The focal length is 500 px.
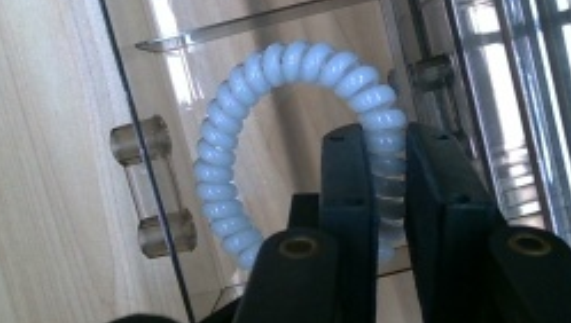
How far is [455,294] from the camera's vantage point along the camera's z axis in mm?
76

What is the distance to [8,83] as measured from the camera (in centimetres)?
21.1

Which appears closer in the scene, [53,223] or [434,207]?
[434,207]

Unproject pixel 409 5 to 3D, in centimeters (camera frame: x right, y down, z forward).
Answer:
(5.2, -6.5, 20.1)

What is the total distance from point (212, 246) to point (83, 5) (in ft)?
0.363

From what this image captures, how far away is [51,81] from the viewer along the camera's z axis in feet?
0.689

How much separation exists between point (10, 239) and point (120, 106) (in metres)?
0.072

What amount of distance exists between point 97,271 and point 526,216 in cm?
18.4

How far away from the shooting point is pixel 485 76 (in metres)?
0.197

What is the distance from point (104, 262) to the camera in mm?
221

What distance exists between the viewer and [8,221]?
0.220 m

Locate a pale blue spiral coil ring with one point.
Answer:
(241, 90)

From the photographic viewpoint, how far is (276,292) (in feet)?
0.207

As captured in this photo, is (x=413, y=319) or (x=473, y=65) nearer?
(x=473, y=65)

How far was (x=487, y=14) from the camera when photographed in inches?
7.61

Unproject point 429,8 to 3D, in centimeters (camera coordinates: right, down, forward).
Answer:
(6.1, -6.4, 20.0)
